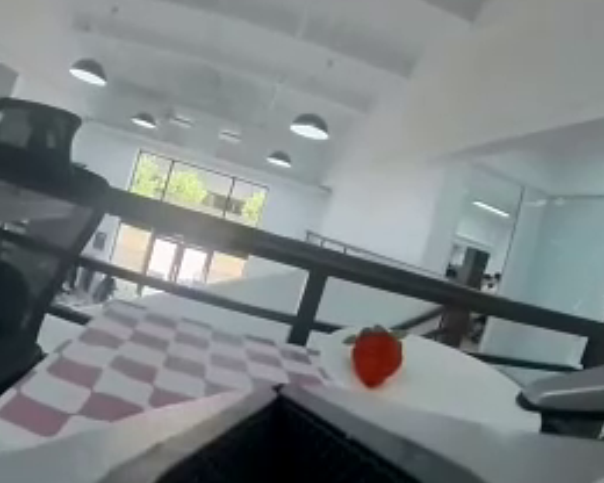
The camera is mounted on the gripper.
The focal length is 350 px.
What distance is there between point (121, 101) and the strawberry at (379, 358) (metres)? Around 7.48 metres.
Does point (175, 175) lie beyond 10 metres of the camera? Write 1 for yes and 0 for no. 0
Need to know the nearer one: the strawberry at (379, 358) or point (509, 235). The strawberry at (379, 358).
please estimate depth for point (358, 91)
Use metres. Around 5.55 metres.
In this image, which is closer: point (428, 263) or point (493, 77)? Point (493, 77).
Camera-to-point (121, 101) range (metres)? Around 6.13 metres.
